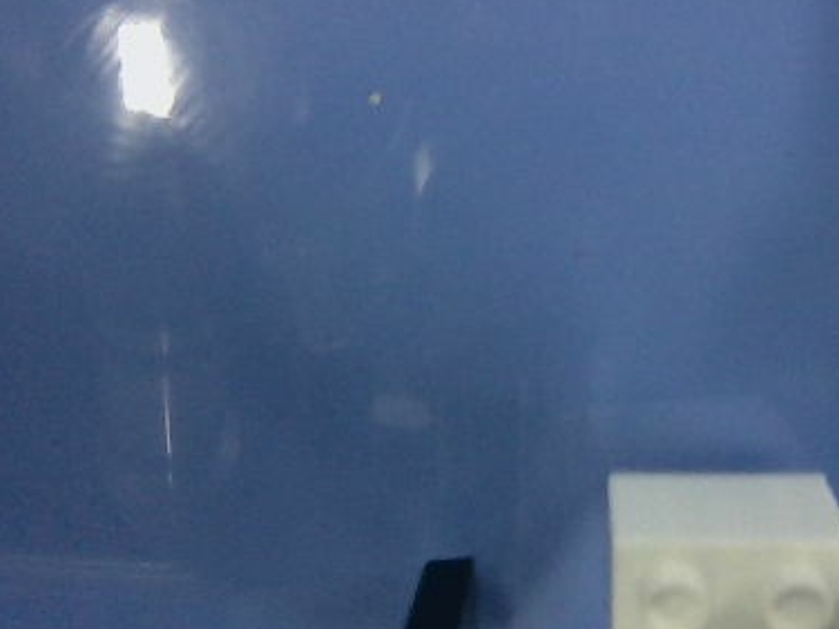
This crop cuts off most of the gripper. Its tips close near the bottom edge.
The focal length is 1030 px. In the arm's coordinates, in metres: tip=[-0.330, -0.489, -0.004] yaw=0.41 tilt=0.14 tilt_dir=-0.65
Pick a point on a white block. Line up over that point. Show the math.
White block: pixel (735, 563)
Spot straight below the gripper: (650, 613)
Offset right in the picture ≈ 0.008 m
Offset up in the picture ≈ 0.021 m
Picture right, in the arm's axes = (cos(yaw), sin(yaw)) = (cos(0.41), sin(0.41)) = (0.917, 0.399)
Picture up, in the arm's axes = (-sin(yaw), cos(yaw)) = (-0.399, 0.917)
Move = offset right · picture right + offset up · picture up = 0.008 · (0.917, 0.399) + 0.021 · (-0.399, 0.917) = (-0.001, 0.022) m
Goal = tip + move = (-0.330, -0.489) + (-0.001, 0.022) = (-0.331, -0.467) m
Length of the move = √((-0.001)² + 0.022²) = 0.022 m
Already lined up (within 0.02 m)? 0.022 ≥ 0.02, so no
